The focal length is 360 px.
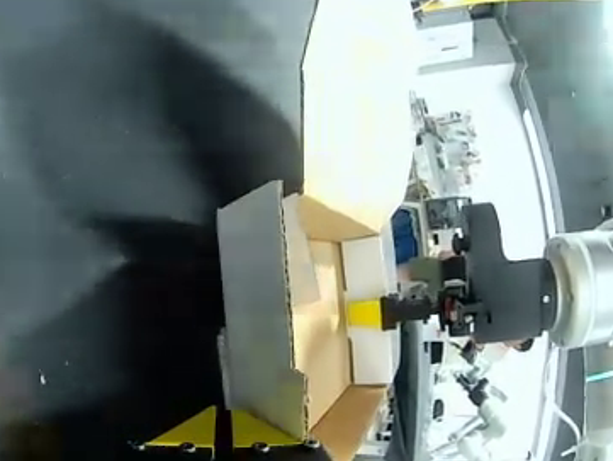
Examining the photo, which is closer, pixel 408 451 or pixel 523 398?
pixel 408 451

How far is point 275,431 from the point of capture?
3.67 inches

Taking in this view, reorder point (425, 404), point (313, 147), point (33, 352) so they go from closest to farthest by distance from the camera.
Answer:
point (33, 352), point (313, 147), point (425, 404)

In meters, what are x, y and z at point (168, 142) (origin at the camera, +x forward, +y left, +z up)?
(0.139, 0.055, 0.038)

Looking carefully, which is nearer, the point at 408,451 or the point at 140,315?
the point at 140,315

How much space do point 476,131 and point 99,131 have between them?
534.4cm

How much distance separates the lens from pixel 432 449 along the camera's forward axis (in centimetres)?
173.6

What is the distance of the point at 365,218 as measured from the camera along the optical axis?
248 millimetres

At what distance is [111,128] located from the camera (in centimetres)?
11.0

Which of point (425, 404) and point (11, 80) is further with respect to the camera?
point (425, 404)

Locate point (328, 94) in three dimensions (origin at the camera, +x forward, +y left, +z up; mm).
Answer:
(138, -11, 55)

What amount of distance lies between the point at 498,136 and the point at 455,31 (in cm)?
168.3

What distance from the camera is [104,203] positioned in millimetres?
103

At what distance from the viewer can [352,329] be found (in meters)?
0.317

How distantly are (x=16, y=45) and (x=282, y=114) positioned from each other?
0.207 metres

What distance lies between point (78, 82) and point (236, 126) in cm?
10.6

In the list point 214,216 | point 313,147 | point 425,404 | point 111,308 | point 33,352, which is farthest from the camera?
point 425,404

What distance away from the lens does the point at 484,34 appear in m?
4.019

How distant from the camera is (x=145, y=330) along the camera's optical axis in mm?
110

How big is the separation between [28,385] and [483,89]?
18.745 ft

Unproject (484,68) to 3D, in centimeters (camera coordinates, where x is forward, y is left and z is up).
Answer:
(407.3, -249.9, 219.3)

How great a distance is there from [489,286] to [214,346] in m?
0.217

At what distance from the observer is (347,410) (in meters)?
0.256
